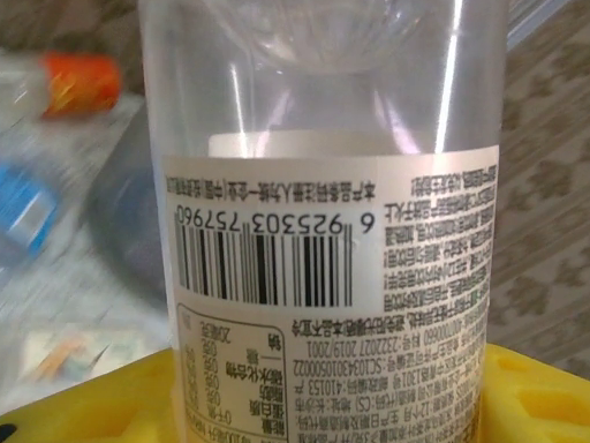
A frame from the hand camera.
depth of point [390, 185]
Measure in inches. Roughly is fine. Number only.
2
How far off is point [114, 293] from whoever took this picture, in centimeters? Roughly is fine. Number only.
41
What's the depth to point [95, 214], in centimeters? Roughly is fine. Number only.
42
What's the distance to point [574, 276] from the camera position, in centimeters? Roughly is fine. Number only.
67
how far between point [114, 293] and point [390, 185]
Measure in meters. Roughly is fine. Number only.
0.40
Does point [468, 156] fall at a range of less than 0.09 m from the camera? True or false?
true
